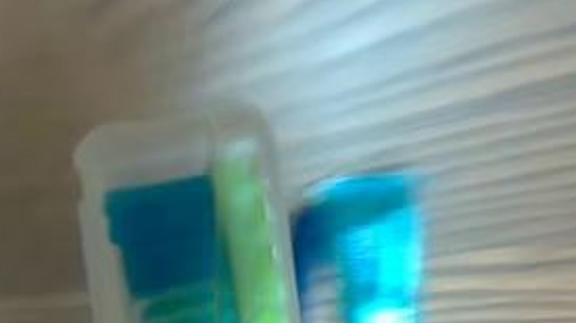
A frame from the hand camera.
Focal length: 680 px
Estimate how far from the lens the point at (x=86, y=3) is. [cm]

22.8 cm.

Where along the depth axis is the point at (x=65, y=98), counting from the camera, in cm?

23.1 cm.

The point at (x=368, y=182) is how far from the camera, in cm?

24.4 cm.

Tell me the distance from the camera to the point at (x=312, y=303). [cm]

25.1 cm.

